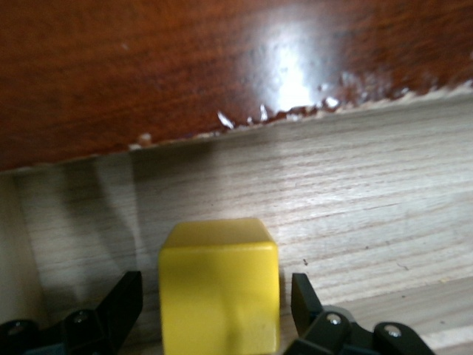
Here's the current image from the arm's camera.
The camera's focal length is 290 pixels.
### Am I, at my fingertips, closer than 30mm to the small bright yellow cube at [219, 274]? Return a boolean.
false

